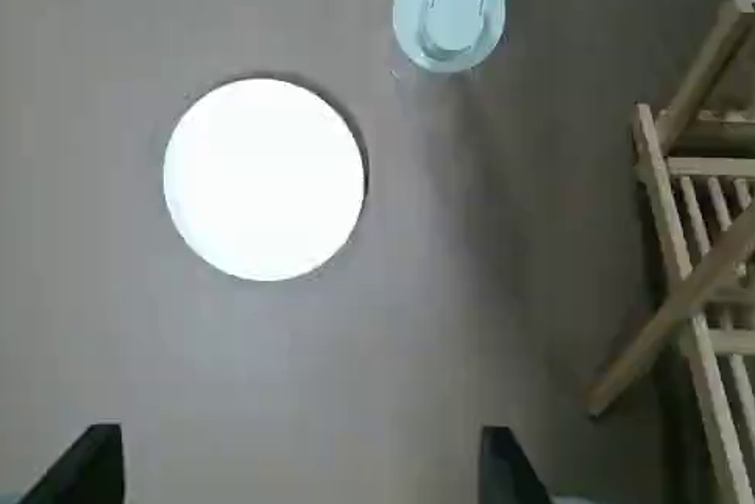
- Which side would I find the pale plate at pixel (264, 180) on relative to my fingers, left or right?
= left
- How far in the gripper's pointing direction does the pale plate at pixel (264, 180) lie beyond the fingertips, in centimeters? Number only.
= 41.9
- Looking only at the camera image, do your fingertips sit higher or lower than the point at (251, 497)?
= higher
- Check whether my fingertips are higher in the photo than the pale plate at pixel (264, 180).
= no
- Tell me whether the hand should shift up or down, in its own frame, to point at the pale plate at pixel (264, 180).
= up
